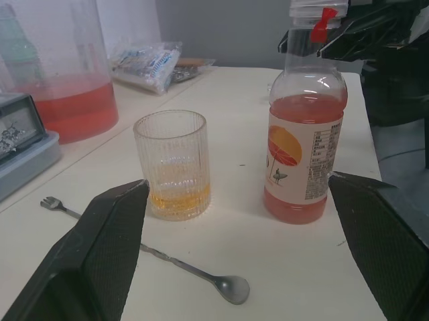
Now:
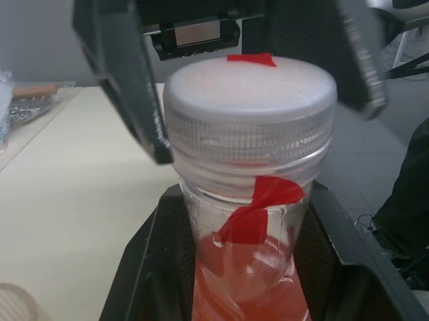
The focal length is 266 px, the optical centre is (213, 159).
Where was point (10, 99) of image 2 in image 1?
[176, 61]
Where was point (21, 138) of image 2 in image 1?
[175, 89]
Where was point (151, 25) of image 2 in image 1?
out of view
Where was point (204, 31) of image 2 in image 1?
out of view
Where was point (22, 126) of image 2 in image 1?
[176, 83]
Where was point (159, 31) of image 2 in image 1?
out of view
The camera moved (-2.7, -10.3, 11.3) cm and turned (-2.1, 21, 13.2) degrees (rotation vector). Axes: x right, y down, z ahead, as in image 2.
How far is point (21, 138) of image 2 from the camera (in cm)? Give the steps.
In image 1: (175, 89)
Lens distortion: small
Without the rotation = (175, 89) rotated by (2.1, -21, -13.2) degrees = (45, 92)
Disparity in y = 92 - 138 = -46 px
Pixels from centre = 92 - 159 = -67 px
Depth = (focal length · move down - pixels from centre · move ahead) / disparity = (266 · (-10.3) - (-67) · 11.3) / (-46) = (-2739.8 - (-757.1)) / (-46) = -1982.7 / (-46) = 43.1 cm
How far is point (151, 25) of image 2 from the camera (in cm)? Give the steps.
In image 1: out of view, so can't triangulate
Depth ≈ 10.8 cm
